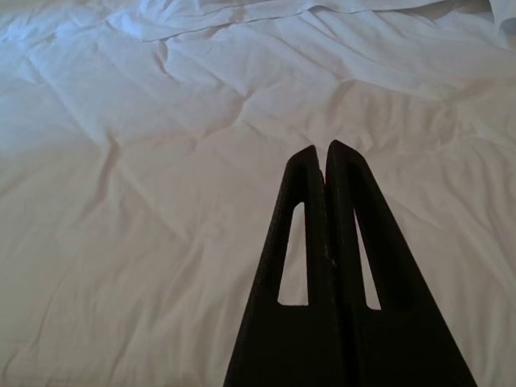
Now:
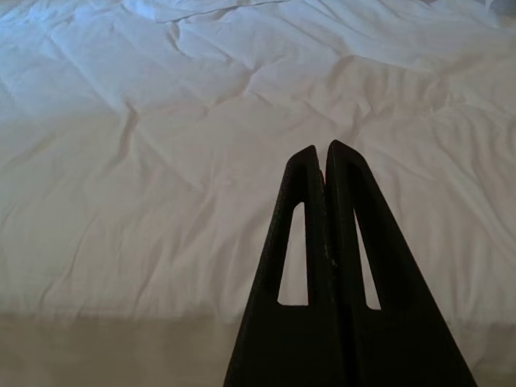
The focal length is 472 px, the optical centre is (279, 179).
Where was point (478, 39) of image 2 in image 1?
[488, 61]
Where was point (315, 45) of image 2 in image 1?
[313, 67]
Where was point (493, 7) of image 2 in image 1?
[503, 27]
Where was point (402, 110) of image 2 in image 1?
[407, 144]
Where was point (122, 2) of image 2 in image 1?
[107, 18]
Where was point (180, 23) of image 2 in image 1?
[168, 41]
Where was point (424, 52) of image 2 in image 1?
[430, 76]
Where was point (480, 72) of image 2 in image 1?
[491, 100]
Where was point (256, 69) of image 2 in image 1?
[248, 96]
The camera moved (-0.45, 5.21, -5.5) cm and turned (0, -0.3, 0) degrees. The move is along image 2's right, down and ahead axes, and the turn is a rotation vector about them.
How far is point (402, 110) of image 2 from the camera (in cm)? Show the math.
Same point in image 1: (407, 144)
Lens distortion: small
Corrected for the turn = (407, 144) rotated by (0, 0.3, 0) degrees = (410, 144)
Disparity in y = 144 - 110 = 34 px
Pixels from centre = 144 - 179 = -35 px
Depth = (focal length * move down - pixels from centre * move ahead) / disparity = (472 * 5.21 - (-35) * (-5.5)) / 34 = (2459.12 - 192.5) / 34 = 2266.62 / 34 = 66.7 cm
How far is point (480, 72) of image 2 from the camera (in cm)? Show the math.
Same point in image 1: (491, 100)
Lens distortion: small
Corrected for the turn = (491, 100) rotated by (0, 0.3, 0) degrees = (494, 100)
Disparity in y = 100 - 72 = 28 px
Pixels from centre = 100 - 179 = -79 px
Depth = (focal length * move down - pixels from centre * move ahead) / disparity = (472 * 5.21 - (-79) * (-5.5)) / 28 = (2459.12 - 434.5) / 28 = 2024.62 / 28 = 72.3 cm
